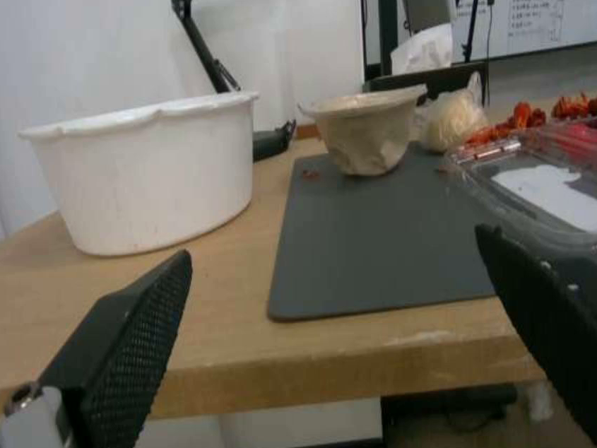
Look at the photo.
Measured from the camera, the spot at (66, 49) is 75.5 centimeters away.
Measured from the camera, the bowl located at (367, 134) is 36.7 centimeters away.
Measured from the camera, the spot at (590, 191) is 26.3 centimeters away.
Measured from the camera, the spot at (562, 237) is 21.4 centimeters away.
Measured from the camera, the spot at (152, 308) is 9.3 centimeters away.
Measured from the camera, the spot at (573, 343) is 7.6 centimeters away.
